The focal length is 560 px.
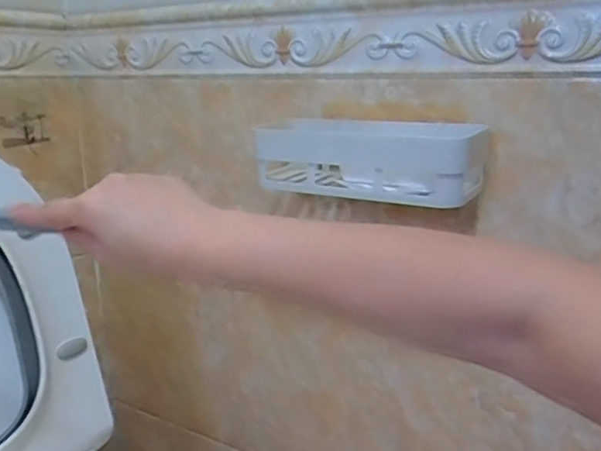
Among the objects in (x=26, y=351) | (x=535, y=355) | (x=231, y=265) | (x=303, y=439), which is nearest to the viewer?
(x=535, y=355)

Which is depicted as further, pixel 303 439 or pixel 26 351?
pixel 303 439

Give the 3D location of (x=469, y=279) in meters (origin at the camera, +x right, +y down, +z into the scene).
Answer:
(0.097, 0.031, 0.312)

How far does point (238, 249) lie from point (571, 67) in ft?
1.273

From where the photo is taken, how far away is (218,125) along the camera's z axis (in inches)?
28.80

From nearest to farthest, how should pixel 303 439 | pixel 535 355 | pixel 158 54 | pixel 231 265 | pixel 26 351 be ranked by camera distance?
1. pixel 535 355
2. pixel 231 265
3. pixel 26 351
4. pixel 158 54
5. pixel 303 439

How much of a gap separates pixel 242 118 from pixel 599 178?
0.421m

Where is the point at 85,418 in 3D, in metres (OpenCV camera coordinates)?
(-0.254, 0.228, 0.678)

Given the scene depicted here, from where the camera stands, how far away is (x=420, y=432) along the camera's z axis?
711mm

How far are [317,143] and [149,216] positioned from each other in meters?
0.234

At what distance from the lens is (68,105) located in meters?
0.849

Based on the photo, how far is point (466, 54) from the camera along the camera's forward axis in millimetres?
535

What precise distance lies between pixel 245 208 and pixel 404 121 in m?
0.254

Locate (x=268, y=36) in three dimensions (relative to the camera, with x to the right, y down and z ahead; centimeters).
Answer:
(-3.6, -21.6, 64.1)

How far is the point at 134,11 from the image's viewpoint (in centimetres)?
73.7

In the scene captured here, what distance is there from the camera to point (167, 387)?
0.967 metres

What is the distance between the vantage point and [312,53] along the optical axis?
2.034ft

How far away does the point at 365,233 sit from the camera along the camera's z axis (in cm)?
34.2

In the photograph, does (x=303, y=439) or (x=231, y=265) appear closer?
(x=231, y=265)

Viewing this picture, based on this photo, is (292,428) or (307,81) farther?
(292,428)

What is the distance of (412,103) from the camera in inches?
23.23

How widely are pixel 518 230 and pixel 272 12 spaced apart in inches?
14.12

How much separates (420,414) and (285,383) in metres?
0.205
